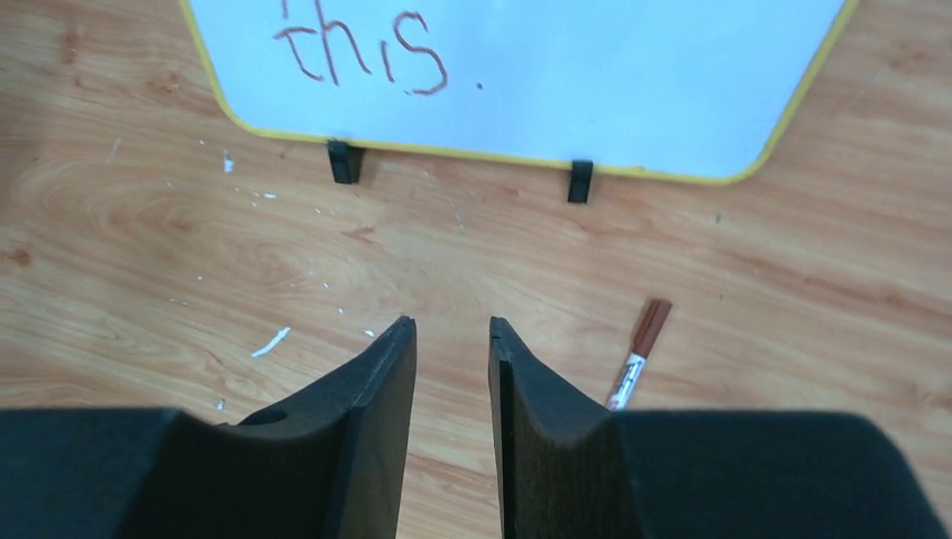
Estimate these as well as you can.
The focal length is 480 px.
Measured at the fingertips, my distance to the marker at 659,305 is 21.2 centimetres.
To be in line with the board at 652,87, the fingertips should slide 10.5 centimetres right.
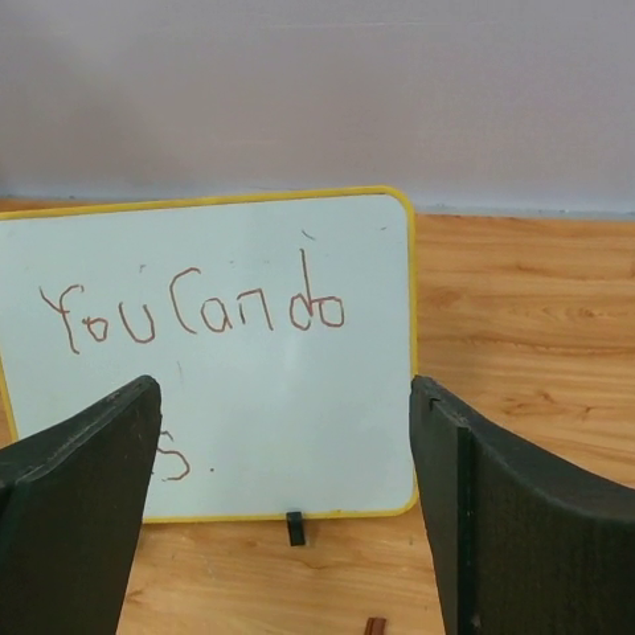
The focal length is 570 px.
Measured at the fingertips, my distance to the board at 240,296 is 30.0 centimetres.
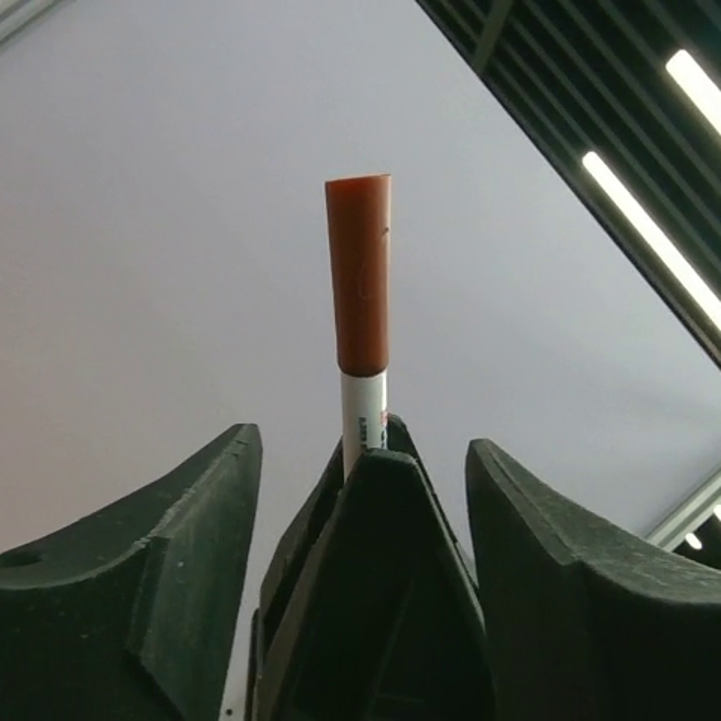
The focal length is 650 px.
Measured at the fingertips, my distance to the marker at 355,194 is 6.0 centimetres.
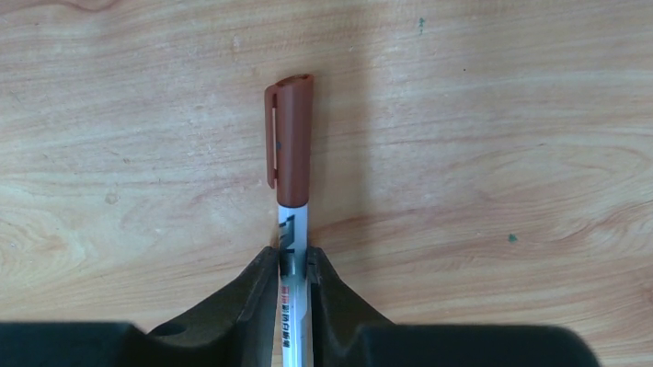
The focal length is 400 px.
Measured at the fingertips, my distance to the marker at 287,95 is 6.1 centimetres.
